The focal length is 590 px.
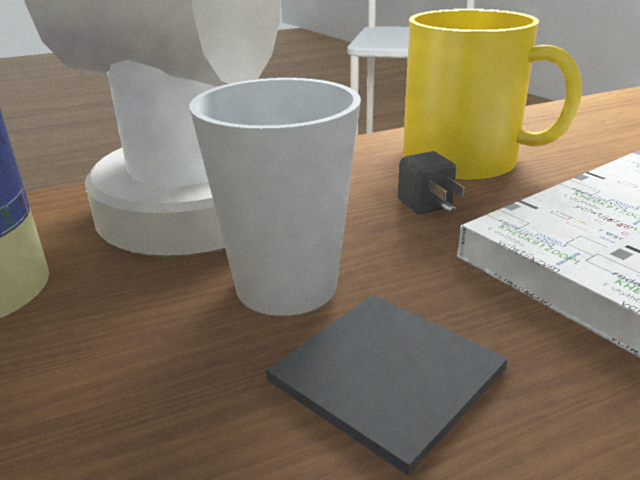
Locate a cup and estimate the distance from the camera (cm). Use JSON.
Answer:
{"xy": [280, 185], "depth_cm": 24.4}

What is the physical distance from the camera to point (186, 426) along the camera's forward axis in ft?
0.75

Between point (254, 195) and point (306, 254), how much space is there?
0.129ft

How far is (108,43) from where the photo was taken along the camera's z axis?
29.8cm

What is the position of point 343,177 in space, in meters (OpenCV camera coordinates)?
(0.010, -0.028, 0.262)

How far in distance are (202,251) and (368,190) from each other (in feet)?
0.44

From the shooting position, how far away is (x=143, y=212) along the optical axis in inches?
12.63

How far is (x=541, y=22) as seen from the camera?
2.92m

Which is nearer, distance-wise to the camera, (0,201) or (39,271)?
(0,201)

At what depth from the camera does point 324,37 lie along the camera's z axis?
4.52 m

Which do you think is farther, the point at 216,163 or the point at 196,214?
the point at 196,214

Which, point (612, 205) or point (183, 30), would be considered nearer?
point (183, 30)

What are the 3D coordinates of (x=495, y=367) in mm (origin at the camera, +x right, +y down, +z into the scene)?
(73, 53, 245)

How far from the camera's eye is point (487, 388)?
24.2 centimetres

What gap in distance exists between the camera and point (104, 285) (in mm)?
315

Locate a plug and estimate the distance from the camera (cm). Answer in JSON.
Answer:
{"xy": [428, 182], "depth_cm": 36.6}

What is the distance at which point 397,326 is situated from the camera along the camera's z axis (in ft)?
0.89

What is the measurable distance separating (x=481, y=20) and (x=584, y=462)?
343 mm

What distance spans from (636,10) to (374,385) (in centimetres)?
282.9
